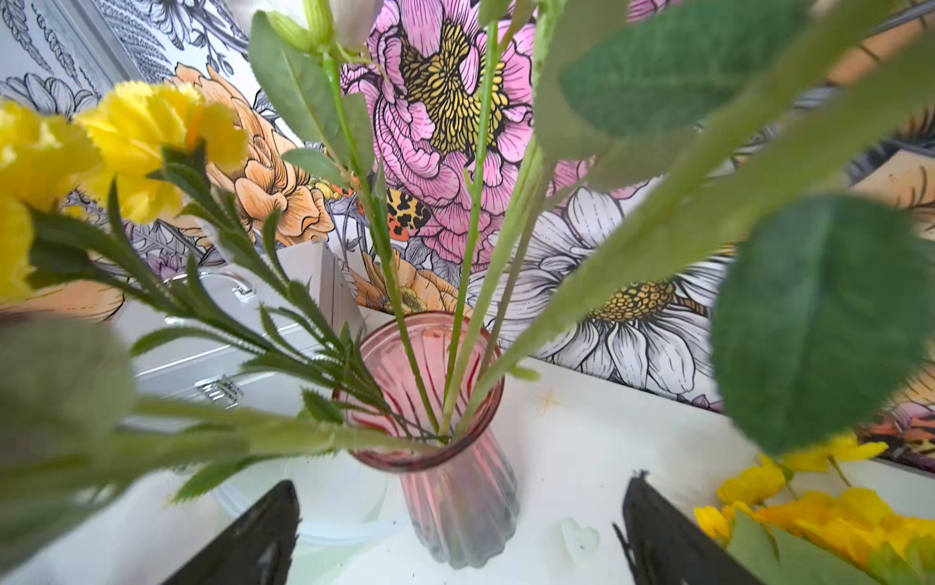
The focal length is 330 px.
- TCP to the ruffled bloom at pixel (144, 118) along tool axis: 9.2 centimeters
- tool tip to the vase at pixel (459, 482): 13.2 centimeters
- the ruffled bloom at pixel (144, 118) L/R of the jaws: left
- vertical error from the gripper axis to the ruffled bloom at pixel (144, 118), wrist view: up 9.2 centimeters
